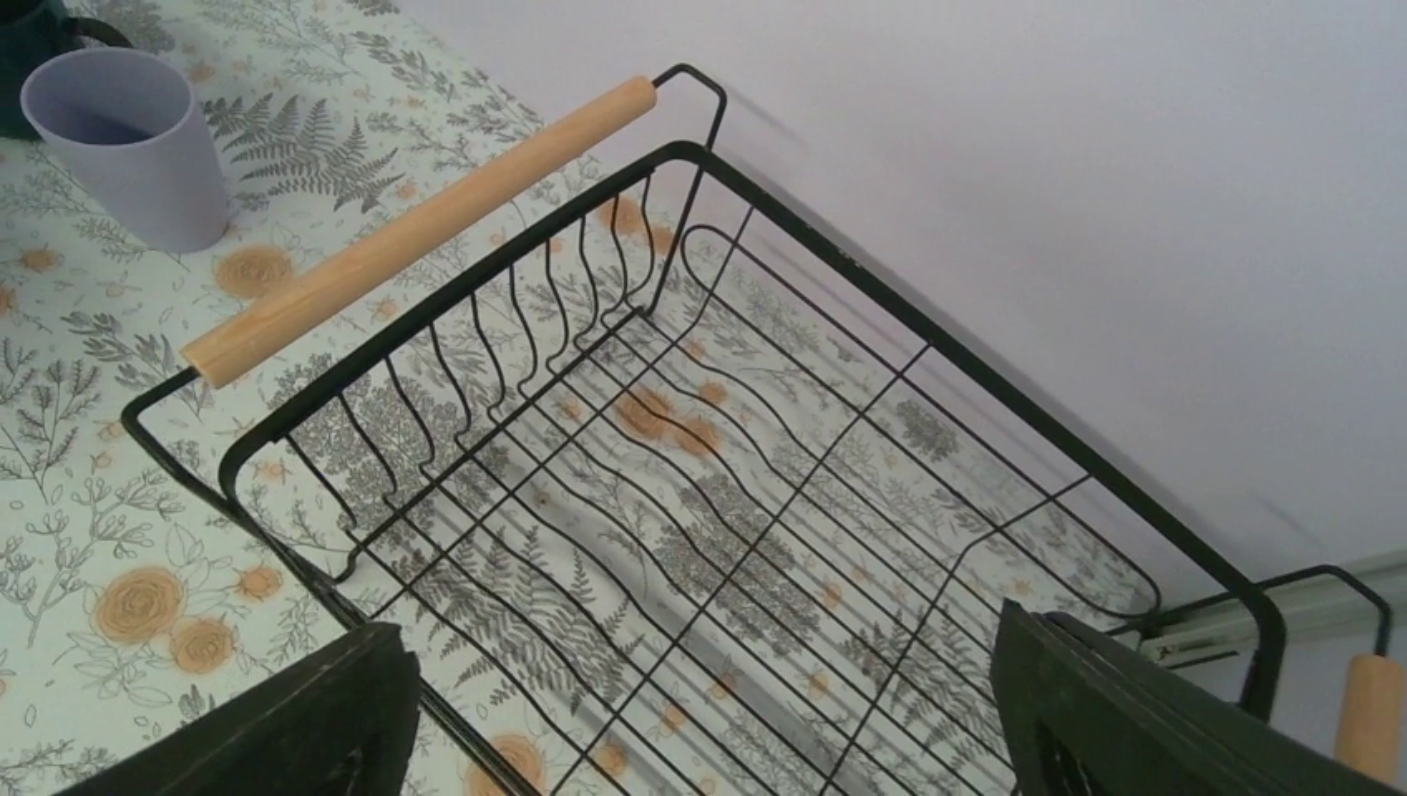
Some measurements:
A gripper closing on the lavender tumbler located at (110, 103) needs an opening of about 80 mm.
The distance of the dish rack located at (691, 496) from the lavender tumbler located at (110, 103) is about 427 mm.
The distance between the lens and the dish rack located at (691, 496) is 486 mm.
